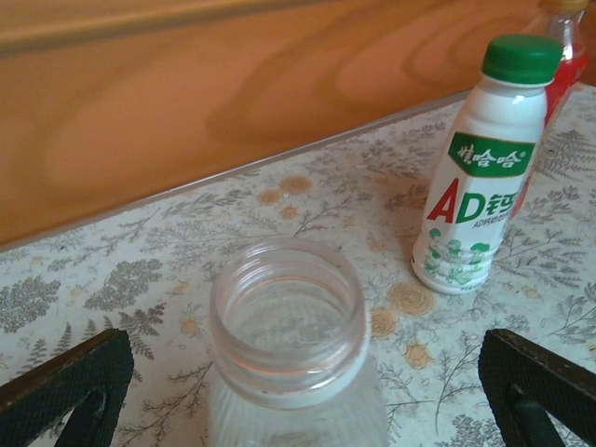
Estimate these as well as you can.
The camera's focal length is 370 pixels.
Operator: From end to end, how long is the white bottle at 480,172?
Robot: 20.0 cm
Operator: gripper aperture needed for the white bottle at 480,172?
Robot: 5.3 cm
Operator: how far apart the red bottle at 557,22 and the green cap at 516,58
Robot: 10.9 cm
